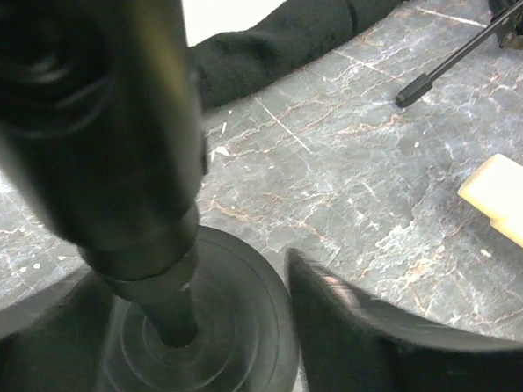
Question: How much left-right adjustment before the fingers are lined up with the black stand located at (519, 24) (inches)?
Answer: Right: 8.3in.

Question: Checking: how far is the black stand located at (519, 24) from my camera right now (inches)?
Answer: Approx. 9.8in.

